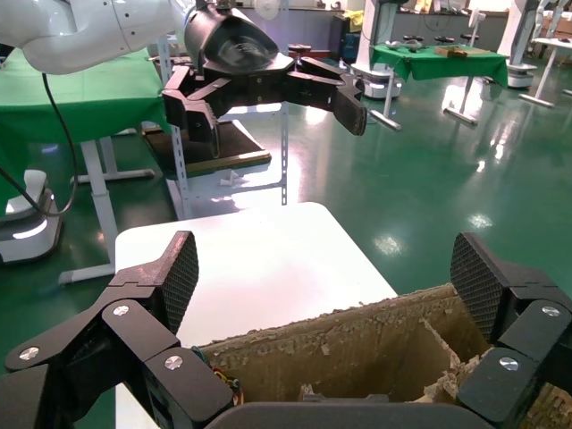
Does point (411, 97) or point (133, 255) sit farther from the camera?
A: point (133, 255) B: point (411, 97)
B: point (411, 97)

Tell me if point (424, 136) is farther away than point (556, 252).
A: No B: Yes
B: Yes

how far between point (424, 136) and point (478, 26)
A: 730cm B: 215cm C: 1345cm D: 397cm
D: 397cm

